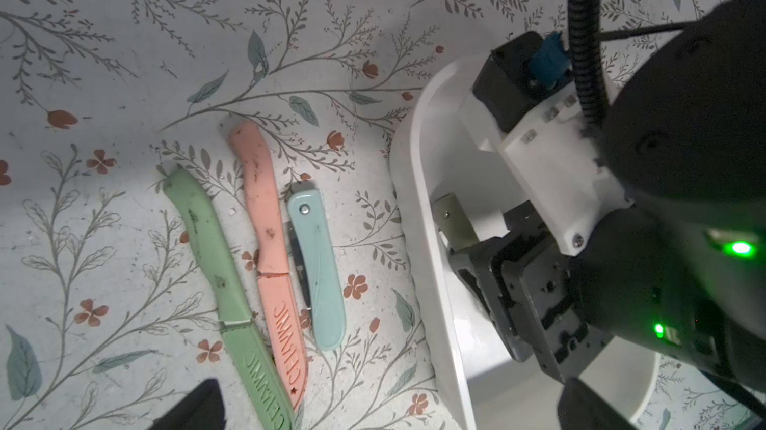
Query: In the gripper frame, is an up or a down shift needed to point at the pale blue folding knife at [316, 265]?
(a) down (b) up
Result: a
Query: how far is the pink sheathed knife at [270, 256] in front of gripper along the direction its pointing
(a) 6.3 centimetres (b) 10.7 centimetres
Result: b
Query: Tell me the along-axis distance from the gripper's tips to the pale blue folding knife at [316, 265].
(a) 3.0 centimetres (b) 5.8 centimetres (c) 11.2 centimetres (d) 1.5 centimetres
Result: c
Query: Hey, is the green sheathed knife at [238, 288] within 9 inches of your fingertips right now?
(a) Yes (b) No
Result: a
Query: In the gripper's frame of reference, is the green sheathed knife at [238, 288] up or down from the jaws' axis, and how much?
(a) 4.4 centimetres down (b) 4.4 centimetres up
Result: a
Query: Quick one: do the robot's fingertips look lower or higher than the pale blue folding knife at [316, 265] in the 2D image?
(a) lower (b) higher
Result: a
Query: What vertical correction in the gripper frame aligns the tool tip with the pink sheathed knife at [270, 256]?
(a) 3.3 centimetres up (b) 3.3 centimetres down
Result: b
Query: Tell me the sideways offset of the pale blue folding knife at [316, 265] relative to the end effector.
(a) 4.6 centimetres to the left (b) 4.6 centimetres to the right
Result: a
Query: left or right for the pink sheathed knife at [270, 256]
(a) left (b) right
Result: a
